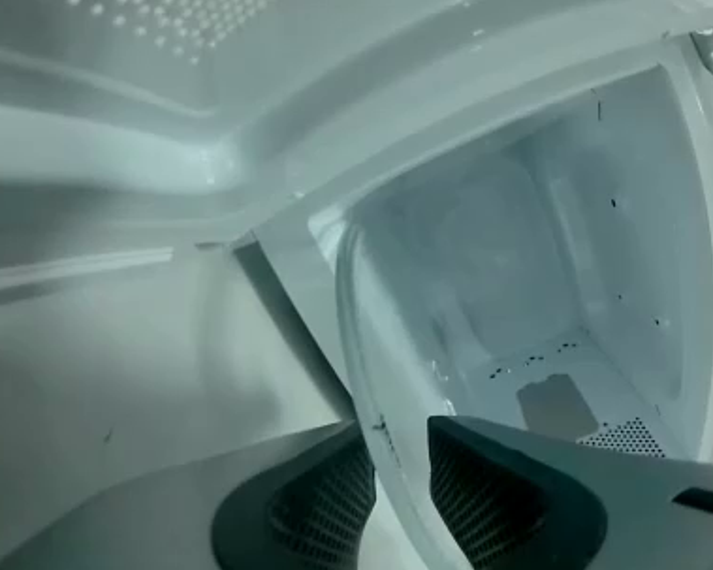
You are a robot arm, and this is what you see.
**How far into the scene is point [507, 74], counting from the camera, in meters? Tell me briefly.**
From the viewpoint of this photo, point [507, 74] is 0.076 meters away.

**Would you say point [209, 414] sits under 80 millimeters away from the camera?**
No.

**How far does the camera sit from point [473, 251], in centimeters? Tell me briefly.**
Point [473, 251] sits 34.2 centimeters from the camera.

